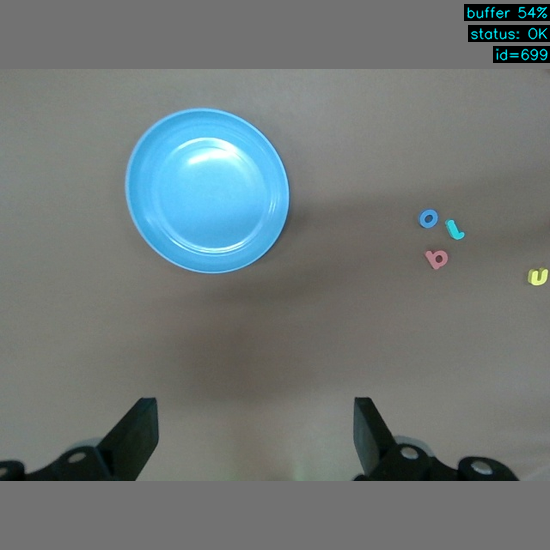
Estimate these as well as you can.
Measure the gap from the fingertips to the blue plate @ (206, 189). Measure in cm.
The blue plate @ (206, 189) is 32.2cm away.
